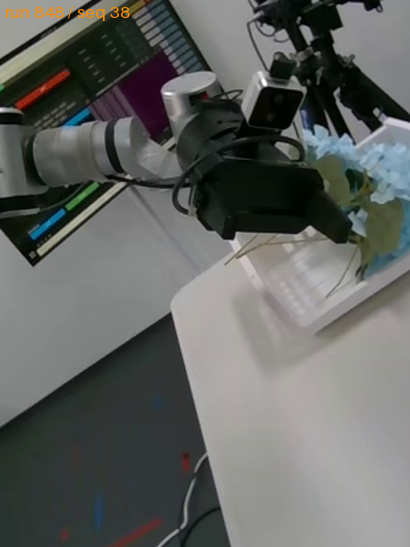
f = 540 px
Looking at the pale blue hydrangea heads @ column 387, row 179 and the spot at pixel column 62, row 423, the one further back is the spot at pixel column 62, row 423.
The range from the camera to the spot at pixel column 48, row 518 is 2.16 m.
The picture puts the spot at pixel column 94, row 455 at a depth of 2.32 m.
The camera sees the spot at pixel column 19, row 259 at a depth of 2.55 m.
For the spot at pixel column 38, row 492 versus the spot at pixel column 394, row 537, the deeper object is the spot at pixel column 38, row 492.
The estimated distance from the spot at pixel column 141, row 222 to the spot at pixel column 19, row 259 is 0.60 m.
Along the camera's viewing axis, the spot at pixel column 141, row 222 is 2.59 m out.
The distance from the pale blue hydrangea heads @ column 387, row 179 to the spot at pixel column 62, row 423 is 2.32 m.
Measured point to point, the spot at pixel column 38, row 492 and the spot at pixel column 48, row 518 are 0.20 m apart.
